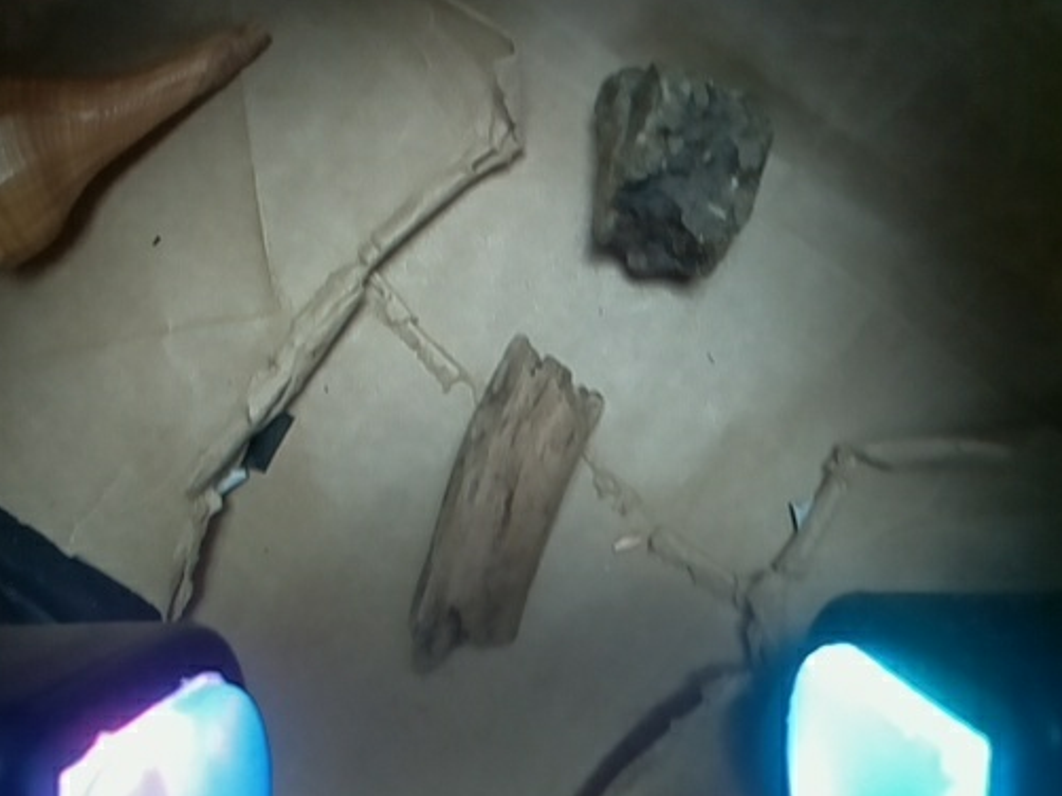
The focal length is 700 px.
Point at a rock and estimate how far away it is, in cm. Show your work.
Position in the image: (684, 145)
Edges: (641, 273), (695, 80)
Span in the image = √((695 - 641)² + (273 - 80)²) = 200 px
Physical span ≈ 3.6 cm
Depth = focal length · physical span / span in the image = 700 · 3.6 / 200 = 12.6 cm
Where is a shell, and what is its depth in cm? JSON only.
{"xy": [3, 176], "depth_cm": 12.4}
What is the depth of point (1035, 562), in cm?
13.7
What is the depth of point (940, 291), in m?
0.14
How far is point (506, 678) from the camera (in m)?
0.14
